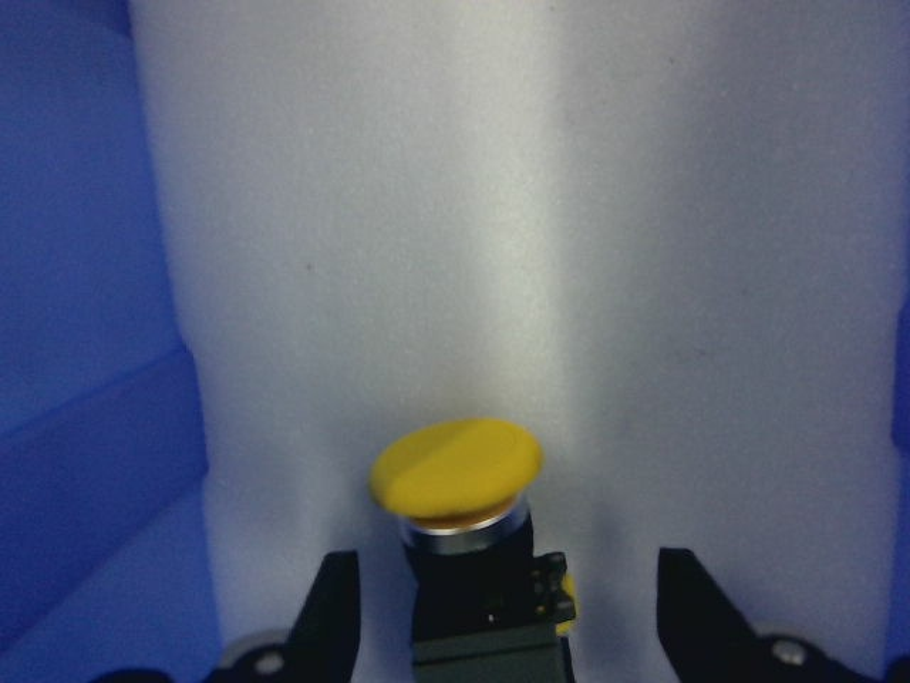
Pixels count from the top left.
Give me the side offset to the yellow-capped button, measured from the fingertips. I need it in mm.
About 10 millimeters to the left, I think.
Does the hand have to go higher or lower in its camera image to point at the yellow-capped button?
Nudge it up.
